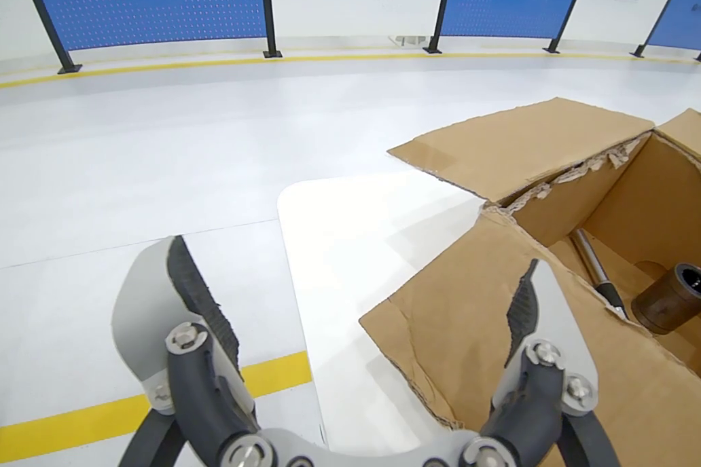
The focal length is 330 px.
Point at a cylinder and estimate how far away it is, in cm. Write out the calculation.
Pixel: (684, 291)
Endpoints: (660, 277), (689, 318)
Span in the image = sqrt((689 - 660)^2 + (318 - 277)^2) = 50 px
Physical span: about 5.0 cm
Depth = focal length * physical span / span in the image = 330 * 5.0 / 50 = 33.0 cm
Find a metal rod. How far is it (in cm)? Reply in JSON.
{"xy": [68, 67], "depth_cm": 202.4}
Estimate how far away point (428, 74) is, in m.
2.511
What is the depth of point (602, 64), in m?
3.246
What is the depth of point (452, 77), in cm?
252.3
